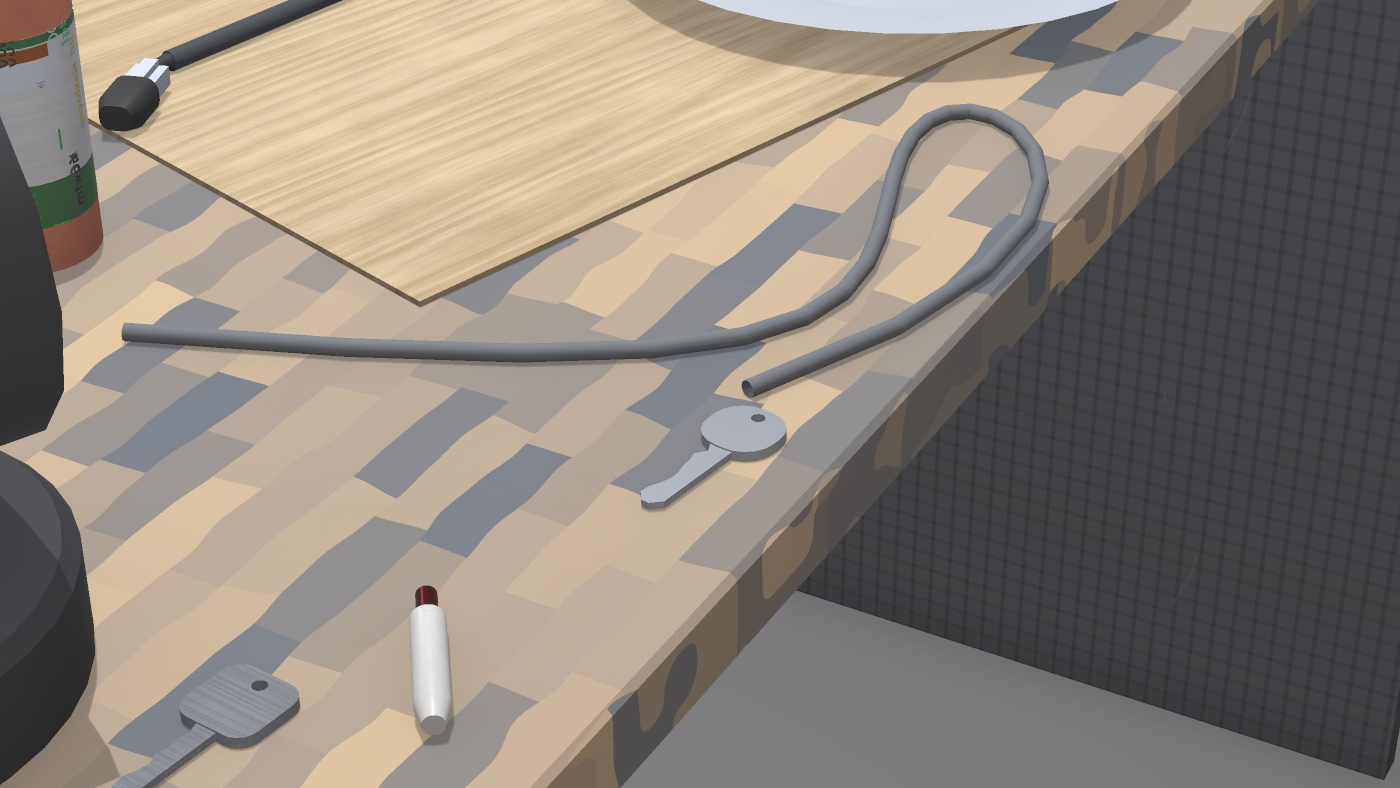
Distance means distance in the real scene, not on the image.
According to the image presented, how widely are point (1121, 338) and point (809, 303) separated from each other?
0.791 m

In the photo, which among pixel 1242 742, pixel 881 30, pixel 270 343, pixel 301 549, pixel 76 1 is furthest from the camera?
pixel 1242 742

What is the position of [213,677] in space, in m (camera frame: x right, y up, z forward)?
(-0.115, -0.067, 0.643)

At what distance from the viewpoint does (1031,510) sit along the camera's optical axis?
1.640 meters

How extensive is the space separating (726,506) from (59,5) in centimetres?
24.7

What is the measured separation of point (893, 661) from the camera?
5.587 ft

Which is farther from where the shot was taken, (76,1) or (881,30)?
(76,1)

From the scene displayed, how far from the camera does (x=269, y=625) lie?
66.5cm

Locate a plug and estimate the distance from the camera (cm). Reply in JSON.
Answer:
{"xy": [134, 96], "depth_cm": 88.3}

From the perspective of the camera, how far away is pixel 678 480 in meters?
0.714

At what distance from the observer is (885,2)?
3.163 feet

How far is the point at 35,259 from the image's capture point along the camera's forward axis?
1.883 feet

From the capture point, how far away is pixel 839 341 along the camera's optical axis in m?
0.768

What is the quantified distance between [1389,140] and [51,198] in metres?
0.822

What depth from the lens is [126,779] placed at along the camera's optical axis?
0.612 meters

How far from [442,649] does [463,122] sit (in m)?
0.291

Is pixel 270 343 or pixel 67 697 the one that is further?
pixel 270 343

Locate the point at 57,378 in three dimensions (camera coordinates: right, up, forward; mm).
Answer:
(-140, 3, 592)
